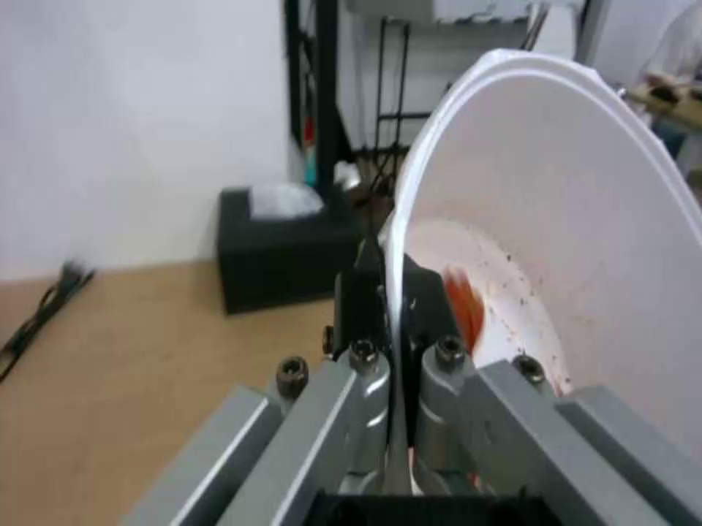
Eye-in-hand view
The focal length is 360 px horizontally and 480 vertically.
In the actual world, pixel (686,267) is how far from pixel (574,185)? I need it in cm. 6.6 cm.
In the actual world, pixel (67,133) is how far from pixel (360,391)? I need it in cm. 55.8 cm.
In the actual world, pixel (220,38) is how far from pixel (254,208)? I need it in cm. 17.6 cm.
